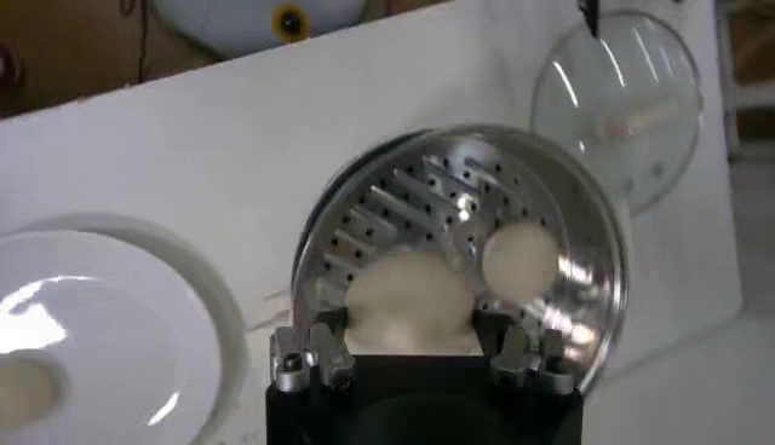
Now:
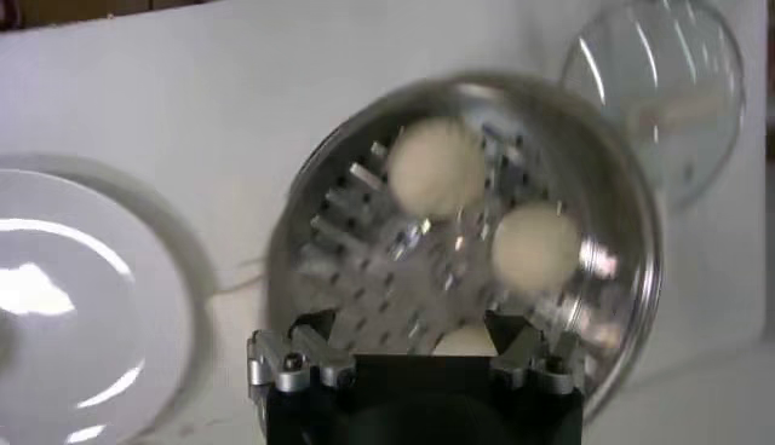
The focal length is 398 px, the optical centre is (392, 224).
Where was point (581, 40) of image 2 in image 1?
[553, 61]
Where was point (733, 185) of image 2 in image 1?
[699, 179]
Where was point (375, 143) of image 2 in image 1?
[374, 185]
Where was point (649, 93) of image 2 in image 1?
[614, 100]
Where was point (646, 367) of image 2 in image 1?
[637, 352]
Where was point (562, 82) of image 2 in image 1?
[534, 103]
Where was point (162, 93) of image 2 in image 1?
[179, 149]
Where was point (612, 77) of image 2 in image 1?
[579, 91]
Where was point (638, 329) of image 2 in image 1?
[613, 323]
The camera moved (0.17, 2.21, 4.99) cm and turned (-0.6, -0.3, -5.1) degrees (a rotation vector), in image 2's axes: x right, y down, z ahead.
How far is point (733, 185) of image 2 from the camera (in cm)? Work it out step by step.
Same point in image 1: (699, 179)
Lens distortion: small
With the camera's turn undone = (699, 179) rotated by (0.6, 0.3, 5.1) degrees = (706, 202)
Parallax in x = 706 − 733 = -27 px
Pixels from centre = 706 − 392 = 314 px
Depth = (focal length × move right − pixels from centre × move ahead) ÷ parallax = (398 × 0.17 − 314 × 4.99) ÷ (-27) = (67.66 − 1566.86) ÷ (-27) = -1499.2 ÷ (-27) = 55.5 cm
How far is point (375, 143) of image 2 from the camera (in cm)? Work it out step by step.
Same point in image 1: (374, 185)
Lens distortion: small
With the camera's turn undone = (374, 185) rotated by (0.6, 0.3, 5.1) degrees = (380, 179)
Parallax in y = 179 − 143 = 36 px
Pixels from centre = 179 − 224 = -45 px
Depth = (focal length × move down − pixels from centre × move ahead) ÷ parallax = (398 × 2.21 − (-45) × 4.99) ÷ 36 = (879.58 − (-224.55)) ÷ 36 = 1104.13 ÷ 36 = 30.7 cm
